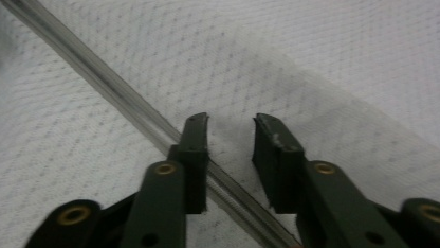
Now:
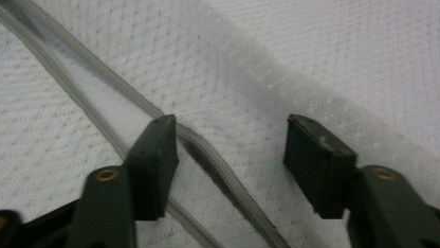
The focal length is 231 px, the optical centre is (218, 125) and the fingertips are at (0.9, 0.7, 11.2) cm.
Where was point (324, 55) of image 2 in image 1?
[339, 53]
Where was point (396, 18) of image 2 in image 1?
[406, 16]
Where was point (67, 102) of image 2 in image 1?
[100, 101]
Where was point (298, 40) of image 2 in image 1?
[313, 40]
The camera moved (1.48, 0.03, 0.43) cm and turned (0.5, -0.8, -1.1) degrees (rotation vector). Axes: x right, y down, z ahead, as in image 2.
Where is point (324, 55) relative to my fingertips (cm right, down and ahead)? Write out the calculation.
Match in image 1: (339, 53)
Lens distortion: small
With the camera's turn undone = (339, 53) rotated by (-0.5, 0.8, 1.1) degrees = (344, 57)
Parallax in x = 344 - 324 = 20 px
Pixels from centre = 344 - 218 = 126 px
Depth = (focal length × move right - pixels from centre × move ahead) / parallax = (231 × 1.48 - 126 × 0.43) / 20 = (341.88 - 54.18) / 20 = 287.7 / 20 = 14.4 cm
Right of the camera = (x - centre x) × depth / focal length = (324 - 218) × 14.4 / 231 = 6.6 cm
Down from the camera = (y - centre y) × depth / focal length = (55 - 125) × 14.4 / 231 = -4.4 cm
From the fingertips = (right, down, depth) - fingertips = (6.6, -4.4, 14.4) - (0.9, 0.7, 11.2) = (5.7, -5.1, 3.2) cm
Between the fingers? no
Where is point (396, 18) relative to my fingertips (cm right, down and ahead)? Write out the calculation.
Match in image 1: (406, 16)
Lens distortion: small
With the camera's turn undone = (406, 16) rotated by (-0.5, 0.8, 1.1) degrees = (413, 21)
Parallax in x = 413 - 396 = 17 px
Pixels from centre = 413 - 218 = 195 px
Depth = (focal length × move right - pixels from centre × move ahead) / parallax = (231 × 1.48 - 195 × 0.43) / 17 = (341.88 - 83.85) / 17 = 258.03 / 17 = 15.2 cm
Right of the camera = (x - centre x) × depth / focal length = (396 - 218) × 15.2 / 231 = 11.7 cm
Down from the camera = (y - centre y) × depth / focal length = (18 - 125) × 15.2 / 231 = -7.0 cm
From the fingertips = (right, down, depth) - fingertips = (11.7, -7.0, 15.2) - (0.9, 0.7, 11.2) = (10.8, -7.7, 4.0) cm
Between the fingers? no
